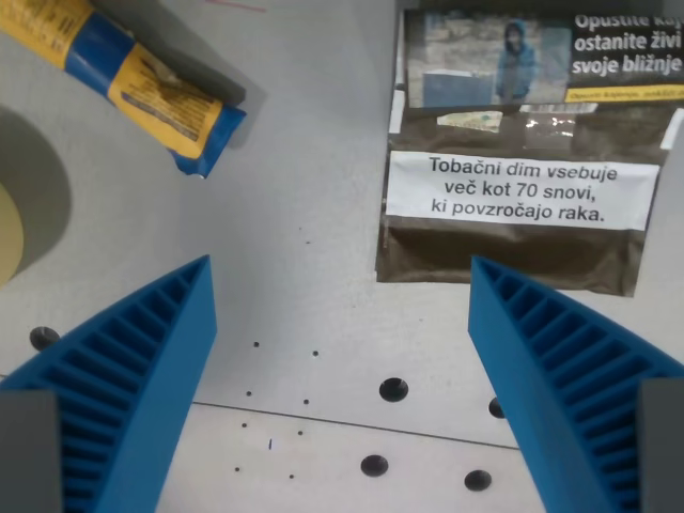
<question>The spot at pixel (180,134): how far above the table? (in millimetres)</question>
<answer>Approx. 30 millimeters.</answer>
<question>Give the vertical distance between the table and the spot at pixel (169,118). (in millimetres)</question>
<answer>Approx. 31 millimeters.</answer>
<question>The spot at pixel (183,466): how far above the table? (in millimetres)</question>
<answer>Approx. 0 millimeters.</answer>
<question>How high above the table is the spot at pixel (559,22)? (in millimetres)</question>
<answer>Approx. 31 millimeters.</answer>
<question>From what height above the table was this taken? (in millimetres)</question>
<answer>Approx. 330 millimeters.</answer>
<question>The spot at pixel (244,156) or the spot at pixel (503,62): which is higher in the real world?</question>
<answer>The spot at pixel (503,62).</answer>
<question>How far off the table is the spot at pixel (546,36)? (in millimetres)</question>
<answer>Approx. 32 millimeters.</answer>
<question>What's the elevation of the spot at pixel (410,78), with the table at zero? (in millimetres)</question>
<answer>Approx. 24 millimeters.</answer>
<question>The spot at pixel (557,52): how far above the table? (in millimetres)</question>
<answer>Approx. 32 millimeters.</answer>
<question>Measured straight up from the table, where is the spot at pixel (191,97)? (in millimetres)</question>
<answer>Approx. 24 millimeters.</answer>
